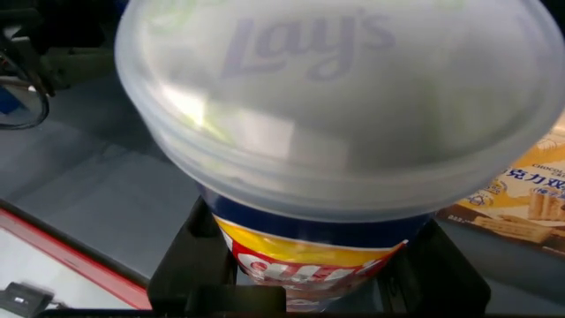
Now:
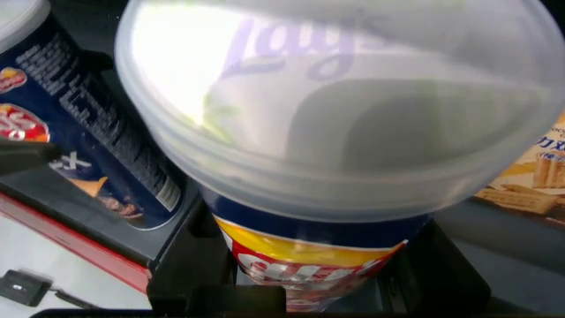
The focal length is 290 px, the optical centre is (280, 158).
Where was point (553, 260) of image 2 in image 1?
[552, 290]
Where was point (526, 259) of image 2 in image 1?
[524, 288]
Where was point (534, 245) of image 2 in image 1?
[532, 274]
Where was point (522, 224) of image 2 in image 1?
[519, 253]
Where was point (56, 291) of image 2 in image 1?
[58, 305]
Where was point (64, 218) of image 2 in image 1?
[72, 239]
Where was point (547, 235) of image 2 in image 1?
[545, 264]
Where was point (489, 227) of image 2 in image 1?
[487, 255]
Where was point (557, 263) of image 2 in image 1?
[555, 293]
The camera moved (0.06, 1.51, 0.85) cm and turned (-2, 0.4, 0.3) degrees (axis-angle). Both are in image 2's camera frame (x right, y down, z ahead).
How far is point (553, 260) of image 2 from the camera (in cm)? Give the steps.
Same point in image 1: (552, 290)
Lens distortion: small
With the camera's turn undone = (552, 290) rotated by (2, -0.4, -0.3) degrees = (545, 276)
Parallax in y = 276 - 260 = 16 px
Pixels from centre = 276 - 158 = 118 px
Depth = (focal length · move down - pixels from centre · move ahead) / parallax = (290 · 1.51 - 118 · 0.85) / 16 = (437.9 - 100.3) / 16 = 337.6 / 16 = 21.1 cm
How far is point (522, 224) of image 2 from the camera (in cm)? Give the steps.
Same point in image 1: (519, 253)
Lens distortion: small
With the camera's turn undone = (519, 253) rotated by (2, -0.4, -0.3) degrees = (514, 240)
Parallax in y = 240 - 224 = 16 px
Pixels from centre = 240 - 158 = 82 px
Depth = (focal length · move down - pixels from centre · move ahead) / parallax = (290 · 1.51 - 82 · 0.85) / 16 = (437.9 - 69.7) / 16 = 368.2 / 16 = 23.0 cm
